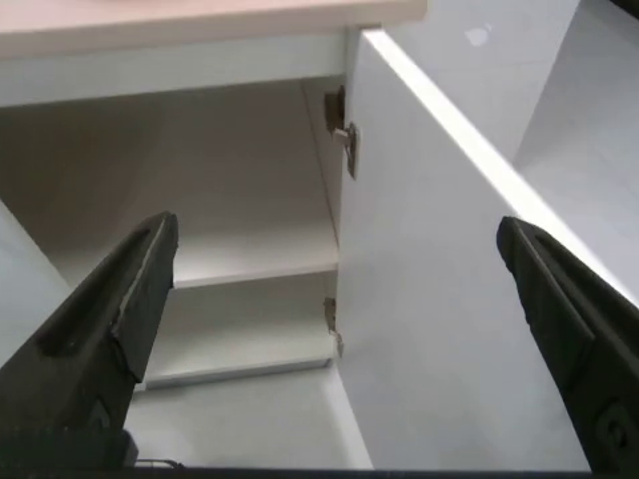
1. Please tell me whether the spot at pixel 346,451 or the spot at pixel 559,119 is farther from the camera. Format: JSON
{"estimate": "spot at pixel 559,119"}
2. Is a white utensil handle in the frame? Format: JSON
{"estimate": false}
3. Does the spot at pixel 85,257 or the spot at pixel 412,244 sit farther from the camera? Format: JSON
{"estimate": "spot at pixel 85,257"}
